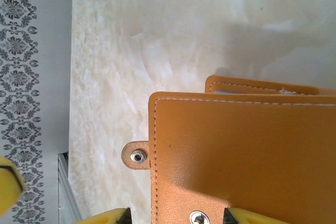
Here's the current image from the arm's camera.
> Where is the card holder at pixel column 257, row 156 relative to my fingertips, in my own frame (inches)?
right: 1.1, up: 1.0, forward: 0.2
